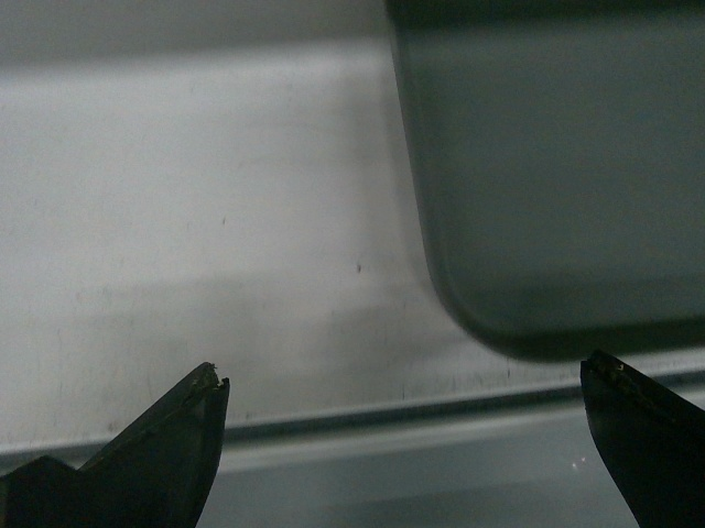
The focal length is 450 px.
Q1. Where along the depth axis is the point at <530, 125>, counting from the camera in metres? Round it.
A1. Around 0.17 m

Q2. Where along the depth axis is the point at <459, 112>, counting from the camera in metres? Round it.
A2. Around 0.17 m

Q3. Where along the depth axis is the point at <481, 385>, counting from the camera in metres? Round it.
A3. Around 0.14 m

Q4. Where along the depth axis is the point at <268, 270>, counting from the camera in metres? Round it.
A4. Around 0.15 m

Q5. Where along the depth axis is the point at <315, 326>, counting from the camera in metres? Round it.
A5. Around 0.14 m

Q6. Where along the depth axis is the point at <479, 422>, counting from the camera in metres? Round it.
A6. Around 0.14 m

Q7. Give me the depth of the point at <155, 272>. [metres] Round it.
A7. Around 0.15 m

